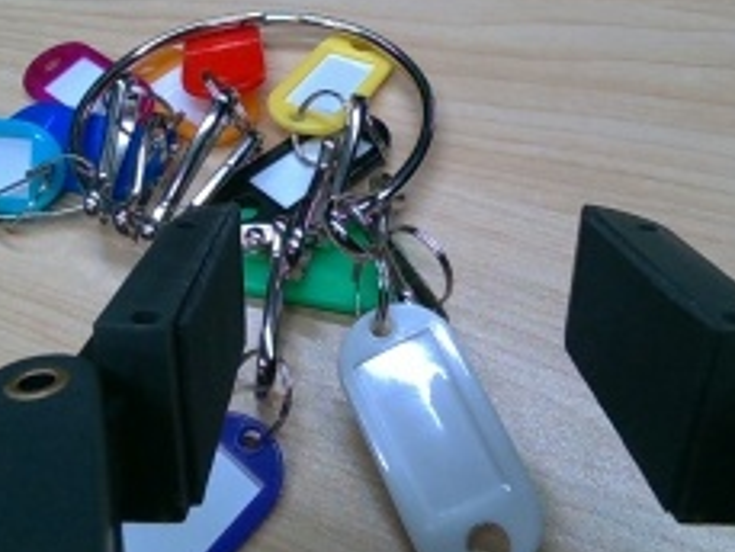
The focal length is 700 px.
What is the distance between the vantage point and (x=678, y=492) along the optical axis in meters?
0.08

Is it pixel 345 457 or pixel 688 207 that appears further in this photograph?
pixel 688 207

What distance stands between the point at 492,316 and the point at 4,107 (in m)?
0.14

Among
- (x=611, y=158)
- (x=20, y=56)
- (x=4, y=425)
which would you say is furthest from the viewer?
(x=20, y=56)

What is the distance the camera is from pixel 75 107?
0.18 m

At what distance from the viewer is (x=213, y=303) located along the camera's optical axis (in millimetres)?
83

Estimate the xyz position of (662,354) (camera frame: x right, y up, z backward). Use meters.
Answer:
(0.033, -0.009, -0.078)

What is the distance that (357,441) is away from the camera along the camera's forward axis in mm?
129

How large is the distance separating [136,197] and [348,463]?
2.96 inches

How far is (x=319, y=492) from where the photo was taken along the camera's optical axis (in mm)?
124

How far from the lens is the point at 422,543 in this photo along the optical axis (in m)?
0.11

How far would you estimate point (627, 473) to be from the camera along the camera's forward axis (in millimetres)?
124

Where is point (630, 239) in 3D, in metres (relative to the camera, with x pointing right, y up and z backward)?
(0.033, 0.005, -0.088)

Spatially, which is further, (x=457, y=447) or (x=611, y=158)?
(x=611, y=158)

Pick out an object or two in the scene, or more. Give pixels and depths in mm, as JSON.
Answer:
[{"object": "white tag", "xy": [438, 434], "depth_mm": 119}]

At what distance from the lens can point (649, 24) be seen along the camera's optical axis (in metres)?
0.20

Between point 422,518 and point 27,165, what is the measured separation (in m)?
0.12

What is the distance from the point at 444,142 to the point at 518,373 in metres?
0.06
